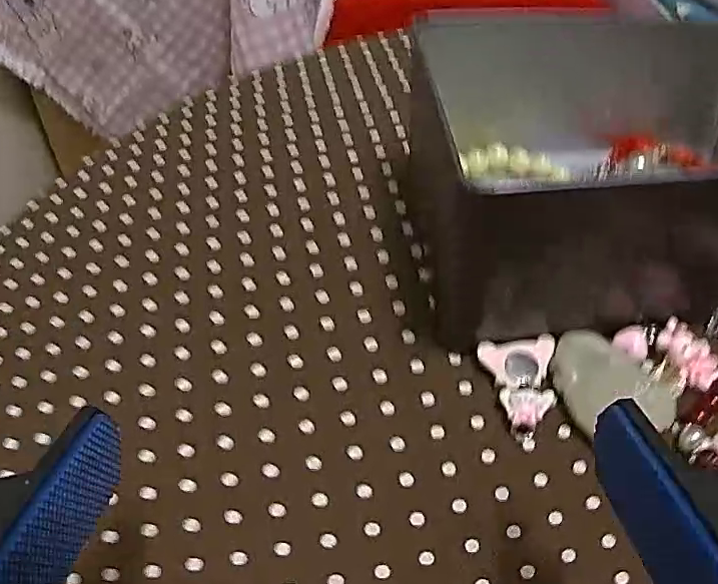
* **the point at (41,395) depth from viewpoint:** 7.1 inches
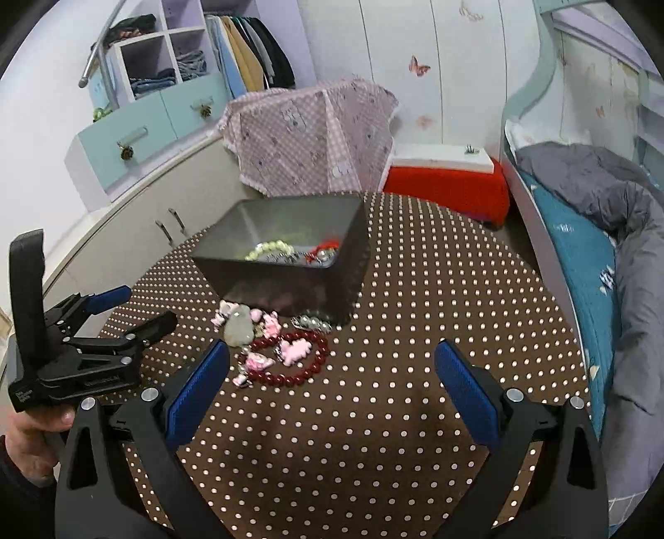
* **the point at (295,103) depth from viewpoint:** 30.6 inches
